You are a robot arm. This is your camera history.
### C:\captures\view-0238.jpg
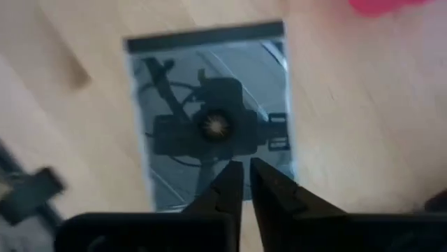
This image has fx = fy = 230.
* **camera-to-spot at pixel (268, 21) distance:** 187 mm
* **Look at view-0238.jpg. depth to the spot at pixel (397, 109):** 203 mm
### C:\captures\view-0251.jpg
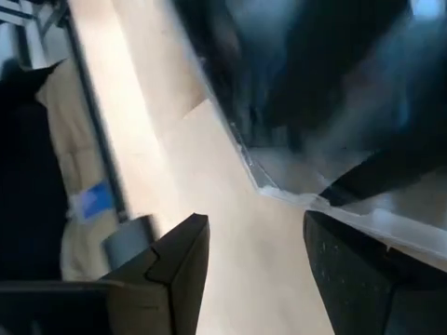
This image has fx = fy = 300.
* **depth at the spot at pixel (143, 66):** 175 mm
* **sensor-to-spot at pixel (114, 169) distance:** 194 mm
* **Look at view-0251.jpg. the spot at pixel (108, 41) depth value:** 195 mm
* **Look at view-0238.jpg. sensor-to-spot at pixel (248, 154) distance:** 199 mm
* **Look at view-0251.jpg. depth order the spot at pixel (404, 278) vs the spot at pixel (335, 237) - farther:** the spot at pixel (335, 237)
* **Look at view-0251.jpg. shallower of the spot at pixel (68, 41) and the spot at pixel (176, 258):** the spot at pixel (176, 258)
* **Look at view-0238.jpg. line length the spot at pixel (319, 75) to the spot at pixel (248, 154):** 91 mm
